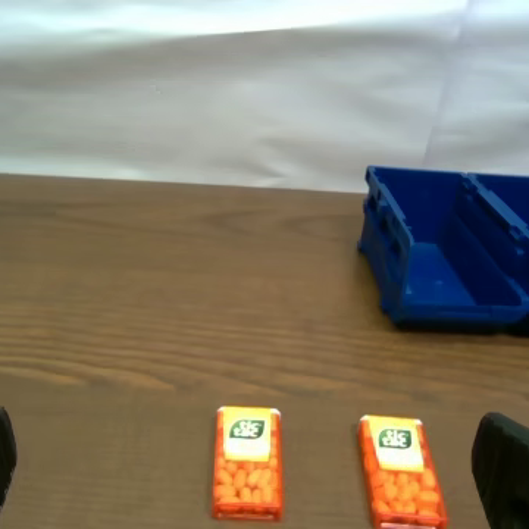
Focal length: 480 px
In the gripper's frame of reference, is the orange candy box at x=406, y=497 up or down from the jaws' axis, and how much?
5.9 in down.

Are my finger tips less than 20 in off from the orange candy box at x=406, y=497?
Yes.

